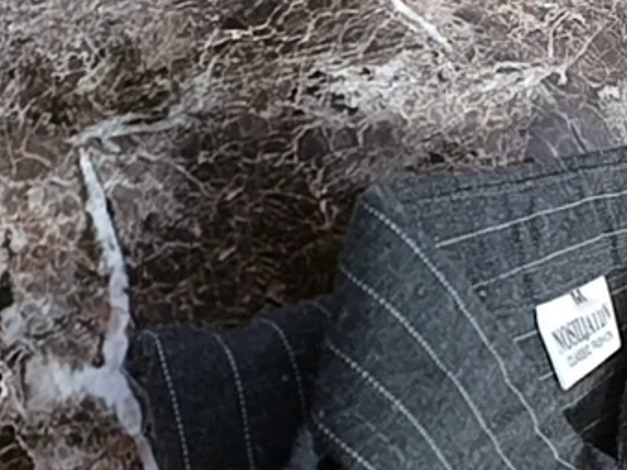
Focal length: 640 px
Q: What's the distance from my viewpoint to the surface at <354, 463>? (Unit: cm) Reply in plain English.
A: The surface at <354, 463> lies at roughly 10.8 cm from the camera.
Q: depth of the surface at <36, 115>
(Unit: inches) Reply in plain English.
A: The surface at <36, 115> appears at a camera distance of 4.6 in.
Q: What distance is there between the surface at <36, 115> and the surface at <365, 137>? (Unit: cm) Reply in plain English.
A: Taking depth into account, the surface at <36, 115> and the surface at <365, 137> are 7.9 cm apart.
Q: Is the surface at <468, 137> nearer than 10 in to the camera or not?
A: yes
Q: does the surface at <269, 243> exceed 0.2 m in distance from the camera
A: no
